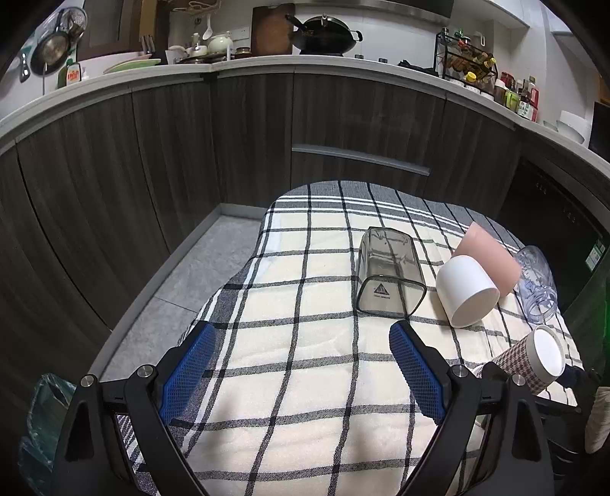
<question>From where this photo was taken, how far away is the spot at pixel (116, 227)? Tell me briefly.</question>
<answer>Close to 55.0 centimetres.</answer>
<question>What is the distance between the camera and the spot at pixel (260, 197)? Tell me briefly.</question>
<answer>It's roughly 112.0 centimetres from the lens.</answer>
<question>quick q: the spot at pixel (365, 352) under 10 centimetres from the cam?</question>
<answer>No</answer>
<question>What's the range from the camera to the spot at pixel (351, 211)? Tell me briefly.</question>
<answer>The camera is 39.8 centimetres from the spot at pixel (351, 211).</answer>
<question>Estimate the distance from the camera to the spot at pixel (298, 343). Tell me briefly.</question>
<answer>21.0 centimetres, roughly.</answer>
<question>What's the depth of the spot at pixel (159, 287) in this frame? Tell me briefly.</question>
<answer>That's 85.5 centimetres.</answer>
